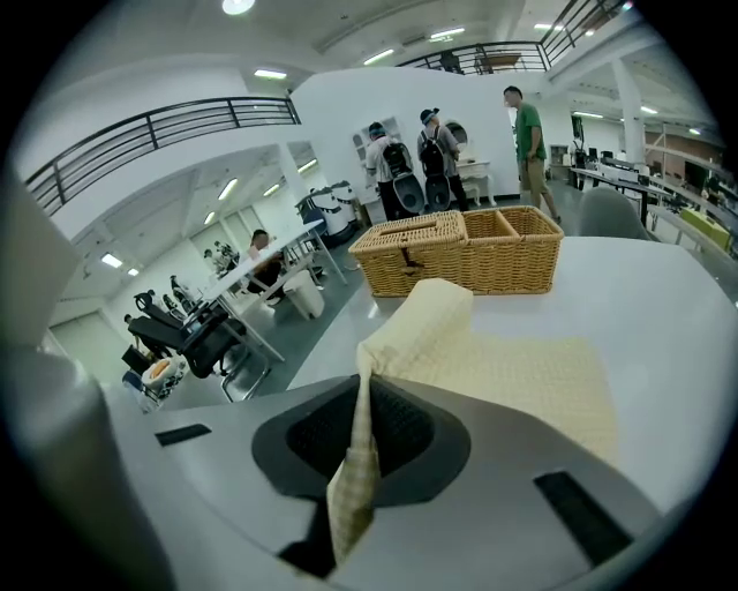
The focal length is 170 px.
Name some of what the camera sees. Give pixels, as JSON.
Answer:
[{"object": "pants", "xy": [419, 318]}, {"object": "pinched fabric", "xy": [353, 486]}]

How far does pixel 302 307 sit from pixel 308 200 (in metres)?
2.21

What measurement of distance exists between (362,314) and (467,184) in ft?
10.84

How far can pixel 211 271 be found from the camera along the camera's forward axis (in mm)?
5040

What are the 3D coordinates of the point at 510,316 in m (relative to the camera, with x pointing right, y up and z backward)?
(0.186, -0.034, -0.190)

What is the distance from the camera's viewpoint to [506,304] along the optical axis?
0.675 feet

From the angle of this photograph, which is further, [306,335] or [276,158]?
[276,158]

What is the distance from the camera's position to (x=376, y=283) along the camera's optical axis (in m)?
0.30

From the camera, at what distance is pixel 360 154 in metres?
2.90

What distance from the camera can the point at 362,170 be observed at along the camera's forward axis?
3.10 metres

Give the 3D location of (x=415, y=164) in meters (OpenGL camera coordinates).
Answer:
(0.871, 2.331, -2.726)

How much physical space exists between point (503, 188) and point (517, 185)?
271 mm

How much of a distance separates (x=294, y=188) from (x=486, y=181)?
11.840 feet

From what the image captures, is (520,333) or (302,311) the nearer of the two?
(520,333)

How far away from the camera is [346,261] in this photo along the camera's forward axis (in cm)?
247.6

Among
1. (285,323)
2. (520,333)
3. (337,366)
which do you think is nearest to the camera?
(520,333)

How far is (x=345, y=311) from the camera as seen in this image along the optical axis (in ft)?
1.06

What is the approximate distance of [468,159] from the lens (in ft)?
7.64
